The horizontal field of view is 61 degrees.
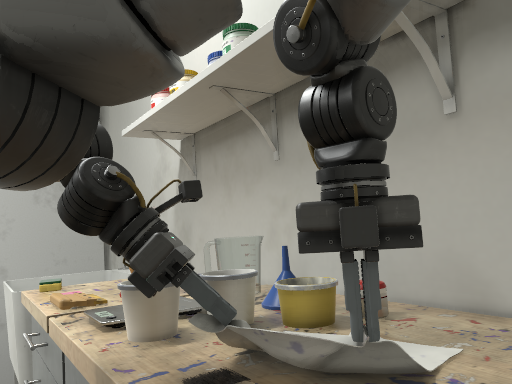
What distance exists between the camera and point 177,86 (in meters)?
1.40

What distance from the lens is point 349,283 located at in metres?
0.41

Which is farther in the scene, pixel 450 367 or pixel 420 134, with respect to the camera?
pixel 420 134

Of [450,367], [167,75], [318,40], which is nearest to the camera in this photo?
[167,75]

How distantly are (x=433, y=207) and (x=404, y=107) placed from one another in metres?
0.21

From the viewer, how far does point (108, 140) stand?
556mm

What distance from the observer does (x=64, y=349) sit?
78.4 cm

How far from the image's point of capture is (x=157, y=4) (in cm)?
20.1

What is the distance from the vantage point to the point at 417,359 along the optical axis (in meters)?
0.52

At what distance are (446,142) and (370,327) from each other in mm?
502

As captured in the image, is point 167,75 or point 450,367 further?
point 450,367

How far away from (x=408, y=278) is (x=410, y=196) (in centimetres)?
52.1

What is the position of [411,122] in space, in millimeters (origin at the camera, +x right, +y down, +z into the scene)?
(304, -136, 847)

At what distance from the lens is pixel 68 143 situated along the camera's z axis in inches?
10.09

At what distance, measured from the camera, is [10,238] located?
236.4 cm

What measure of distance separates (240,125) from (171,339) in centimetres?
83.0

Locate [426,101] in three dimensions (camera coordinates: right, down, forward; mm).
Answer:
(322, -171, 819)

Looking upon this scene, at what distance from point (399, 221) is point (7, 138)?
1.019ft

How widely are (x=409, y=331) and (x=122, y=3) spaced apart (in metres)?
0.61

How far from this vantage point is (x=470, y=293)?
750 mm

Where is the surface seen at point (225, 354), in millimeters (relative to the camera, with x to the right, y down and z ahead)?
(-41, 221, 589)

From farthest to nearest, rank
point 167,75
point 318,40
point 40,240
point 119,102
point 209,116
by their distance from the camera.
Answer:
point 40,240, point 209,116, point 318,40, point 119,102, point 167,75

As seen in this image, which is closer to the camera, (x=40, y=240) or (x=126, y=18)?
(x=126, y=18)
